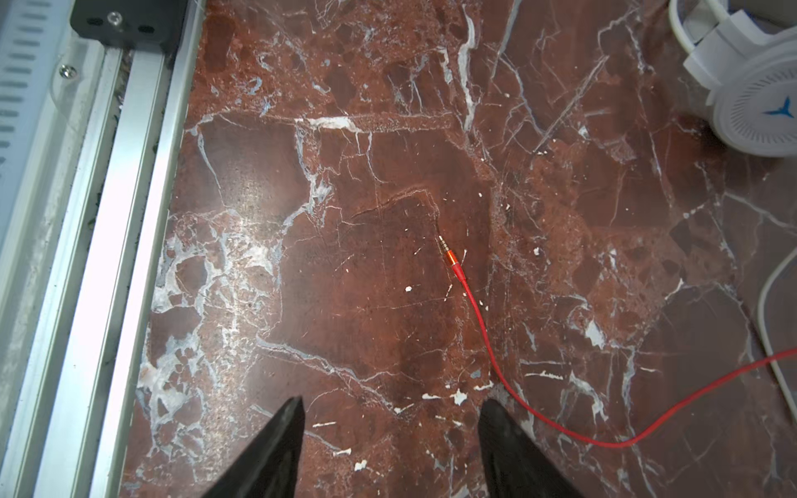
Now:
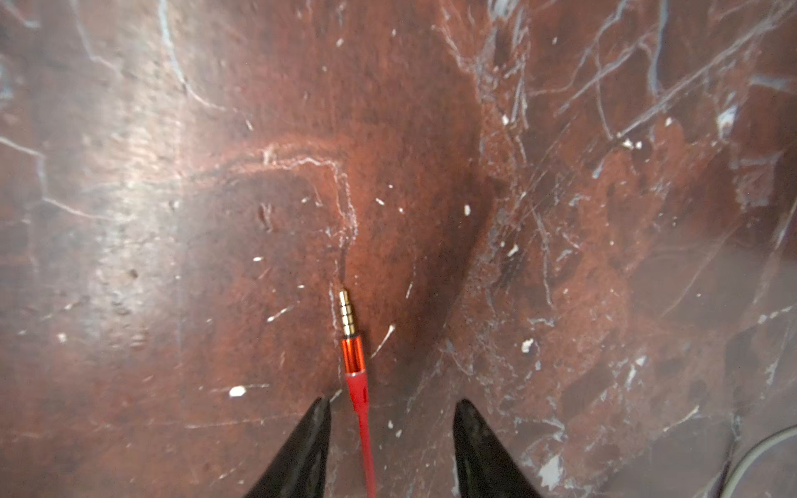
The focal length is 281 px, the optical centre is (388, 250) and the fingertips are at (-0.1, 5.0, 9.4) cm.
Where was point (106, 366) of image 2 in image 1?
[361, 281]
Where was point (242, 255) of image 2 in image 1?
[400, 229]
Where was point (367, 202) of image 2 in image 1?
[440, 200]
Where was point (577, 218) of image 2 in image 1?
[531, 187]
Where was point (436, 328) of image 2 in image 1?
[486, 248]
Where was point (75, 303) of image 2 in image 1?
[351, 256]
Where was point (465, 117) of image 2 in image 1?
[466, 163]
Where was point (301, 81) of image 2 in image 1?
[409, 167]
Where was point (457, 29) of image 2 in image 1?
[454, 138]
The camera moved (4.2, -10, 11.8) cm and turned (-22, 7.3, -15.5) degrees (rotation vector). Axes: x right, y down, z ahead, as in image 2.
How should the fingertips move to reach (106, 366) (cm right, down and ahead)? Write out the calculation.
Match in image 1: (361, 281)
Lens distortion: small
Corrected for the turn = (361, 281) rotated by (22, -7.3, 15.5) degrees = (330, 157)
Shift in x = 330 - 106 = 224 px
Pixels from centre = 330 - 388 = -58 px
Depth = (focal length * move right - pixels from centre * move ahead) / shift = (281 * 4.2 - (-58) * 11.8) / 224 = (1180.2 - (-684.4)) / 224 = 1864.6 / 224 = 8.3 cm
Right of the camera ~ -8.3 cm
Down from the camera ~ 3.2 cm
From the fingertips = (right, down, depth) - fingertips = (-8.3, 3.2, 8.3) - (-0.1, 5.0, 9.4) = (-8.2, -1.8, -1.1) cm
Would the fingertips close on that exact spot? no
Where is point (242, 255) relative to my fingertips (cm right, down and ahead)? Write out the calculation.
Match in image 1: (400, 229)
Lens distortion: small
Corrected for the turn = (400, 229) rotated by (22, -7.3, 15.5) degrees = (385, 112)
Shift in x = 385 - 242 = 143 px
Pixels from centre = 385 - 388 = -3 px
Depth = (focal length * move right - pixels from centre * move ahead) / shift = (281 * 4.2 - (-3) * 11.8) / 143 = (1180.2 - (-35.4)) / 143 = 1215.6 / 143 = 8.5 cm
Right of the camera = (x - centre x) * depth / focal length = (242 - 388) * 8.5 / 281 = -4.4 cm
Down from the camera = (y - centre y) * depth / focal length = (255 - 250) * 8.5 / 281 = 0.2 cm
From the fingertips = (right, down, depth) - fingertips = (-4.4, 0.2, 8.5) - (-0.1, 5.0, 9.4) = (-4.3, -4.8, -0.9) cm
Would the fingertips close on that exact spot? no
